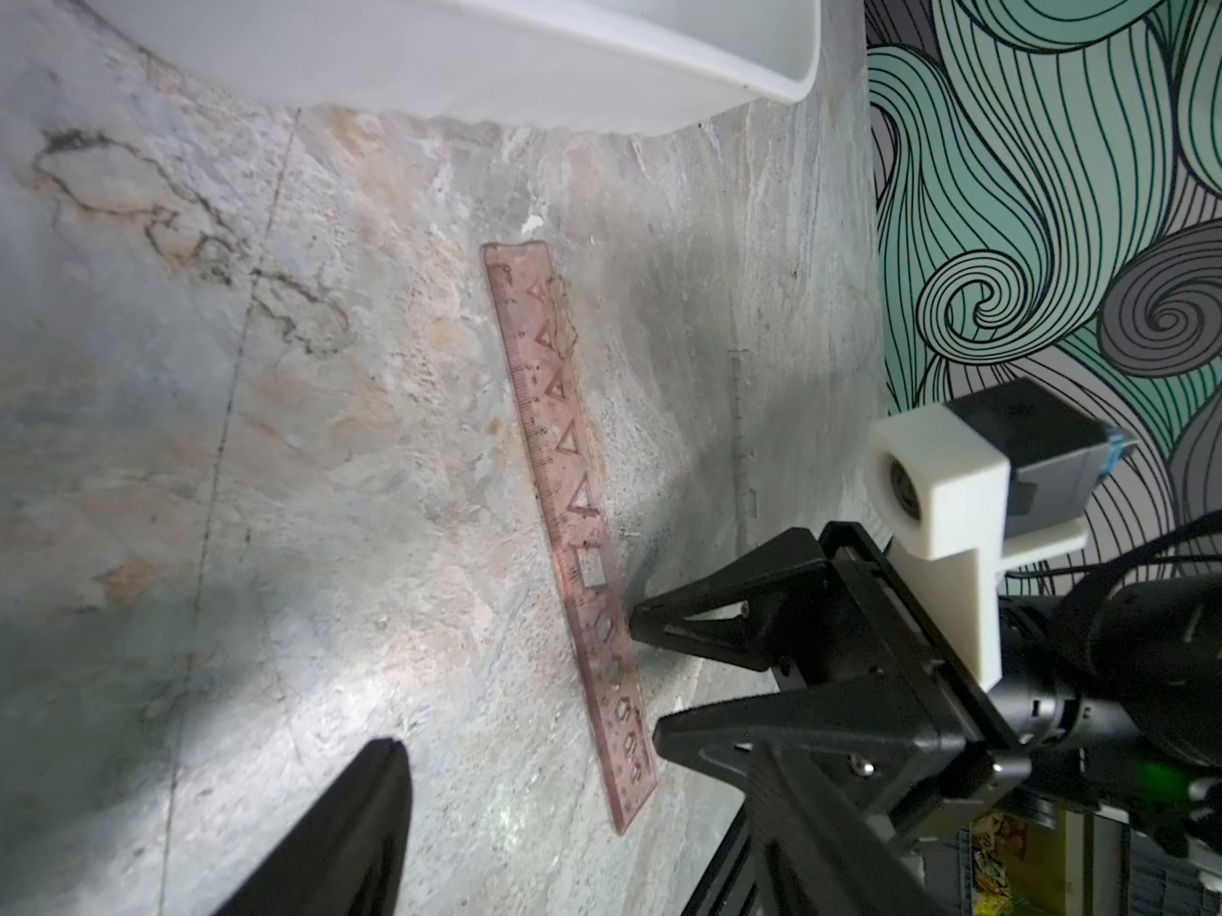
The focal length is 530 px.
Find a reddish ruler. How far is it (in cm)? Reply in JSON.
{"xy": [523, 282], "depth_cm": 17.4}
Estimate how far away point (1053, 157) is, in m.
0.52
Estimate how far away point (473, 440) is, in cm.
15.7
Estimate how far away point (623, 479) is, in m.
0.21
